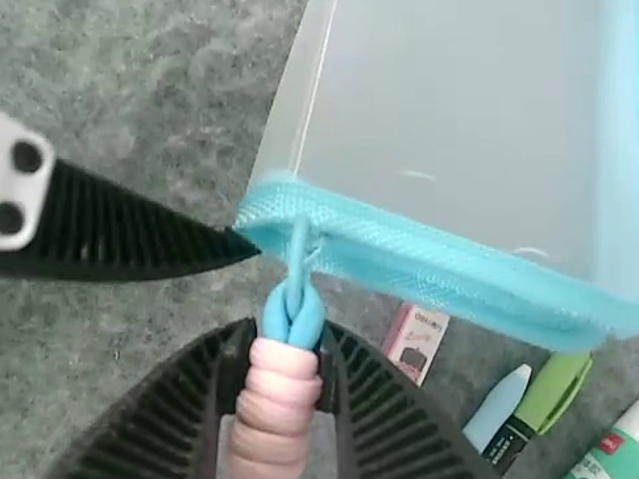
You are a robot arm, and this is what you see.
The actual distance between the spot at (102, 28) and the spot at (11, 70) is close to 3.7 cm.
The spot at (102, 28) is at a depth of 22.7 cm.
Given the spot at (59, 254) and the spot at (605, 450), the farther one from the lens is the spot at (605, 450).
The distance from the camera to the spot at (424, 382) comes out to 24.1 cm.
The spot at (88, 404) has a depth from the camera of 21.9 cm.
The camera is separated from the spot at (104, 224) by 11.7 cm.
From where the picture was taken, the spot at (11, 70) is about 22.1 cm away.
